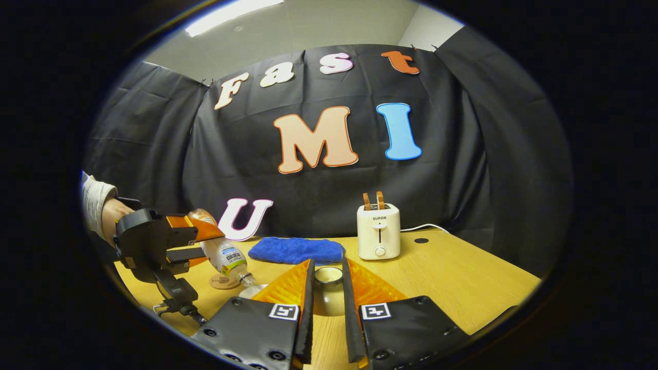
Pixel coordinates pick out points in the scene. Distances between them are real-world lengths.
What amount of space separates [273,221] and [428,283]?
78.5 cm

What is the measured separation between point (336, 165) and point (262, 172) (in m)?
0.394

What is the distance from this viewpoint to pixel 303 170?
77.2 cm

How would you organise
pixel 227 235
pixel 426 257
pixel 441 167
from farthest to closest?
pixel 227 235 → pixel 441 167 → pixel 426 257

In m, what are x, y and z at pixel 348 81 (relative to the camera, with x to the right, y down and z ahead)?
(0.106, -0.671, 0.710)

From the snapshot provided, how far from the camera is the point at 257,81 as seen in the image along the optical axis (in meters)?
0.808

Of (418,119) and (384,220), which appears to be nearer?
(384,220)

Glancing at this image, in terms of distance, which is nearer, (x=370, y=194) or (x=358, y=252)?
(x=358, y=252)

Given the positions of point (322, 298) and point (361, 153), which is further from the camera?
point (361, 153)

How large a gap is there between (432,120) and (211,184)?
4.394ft

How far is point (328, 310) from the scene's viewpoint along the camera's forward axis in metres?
0.088

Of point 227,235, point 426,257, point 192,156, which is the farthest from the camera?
point 192,156

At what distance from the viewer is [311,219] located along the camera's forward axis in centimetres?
80.0

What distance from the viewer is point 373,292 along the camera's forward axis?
8.2cm

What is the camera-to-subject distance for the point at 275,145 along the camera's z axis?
0.787m

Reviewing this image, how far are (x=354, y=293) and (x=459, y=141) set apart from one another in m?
0.834

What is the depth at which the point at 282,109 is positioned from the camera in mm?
777

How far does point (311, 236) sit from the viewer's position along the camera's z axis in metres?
0.806

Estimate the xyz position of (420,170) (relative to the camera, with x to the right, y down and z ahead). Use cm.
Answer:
(40.2, -9.7, 64.1)

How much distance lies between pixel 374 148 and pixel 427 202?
0.369 m

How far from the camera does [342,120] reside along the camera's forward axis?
72.1 cm

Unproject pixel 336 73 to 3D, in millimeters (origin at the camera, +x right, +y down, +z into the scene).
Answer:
(43, -767, 724)

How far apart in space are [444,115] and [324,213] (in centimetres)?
83.0
